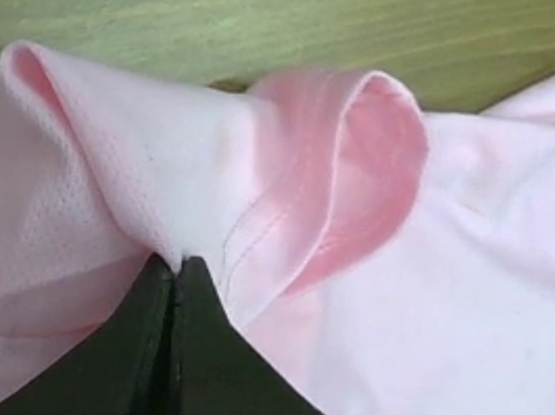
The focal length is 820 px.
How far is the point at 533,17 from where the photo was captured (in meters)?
0.321

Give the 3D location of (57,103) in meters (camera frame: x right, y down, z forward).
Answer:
(-0.041, -0.019, 0.148)

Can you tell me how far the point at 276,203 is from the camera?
20.8cm

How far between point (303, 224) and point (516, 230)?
0.137m

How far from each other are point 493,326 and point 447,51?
105 mm

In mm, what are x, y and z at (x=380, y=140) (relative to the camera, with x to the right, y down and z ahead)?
(29, -19, 237)

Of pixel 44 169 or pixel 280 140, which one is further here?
pixel 280 140

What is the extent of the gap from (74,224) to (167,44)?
0.103m

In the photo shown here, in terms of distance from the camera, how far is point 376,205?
0.801ft

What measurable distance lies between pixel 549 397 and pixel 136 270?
239 millimetres

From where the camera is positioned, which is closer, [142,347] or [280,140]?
[142,347]

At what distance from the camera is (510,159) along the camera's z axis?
0.313 m

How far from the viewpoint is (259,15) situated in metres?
0.253

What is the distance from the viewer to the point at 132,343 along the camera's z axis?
0.100 metres

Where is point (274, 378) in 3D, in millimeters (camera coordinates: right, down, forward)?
(-1, 19, 91)

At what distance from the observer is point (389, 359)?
29.1 centimetres

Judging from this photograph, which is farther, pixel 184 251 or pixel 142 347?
pixel 184 251

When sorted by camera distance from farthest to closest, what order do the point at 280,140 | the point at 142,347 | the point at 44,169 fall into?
1. the point at 280,140
2. the point at 44,169
3. the point at 142,347

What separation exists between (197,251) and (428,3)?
0.576 feet

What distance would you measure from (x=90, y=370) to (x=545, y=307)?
0.897ft

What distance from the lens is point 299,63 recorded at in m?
0.262

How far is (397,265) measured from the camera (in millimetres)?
289

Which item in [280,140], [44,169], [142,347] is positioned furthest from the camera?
[280,140]
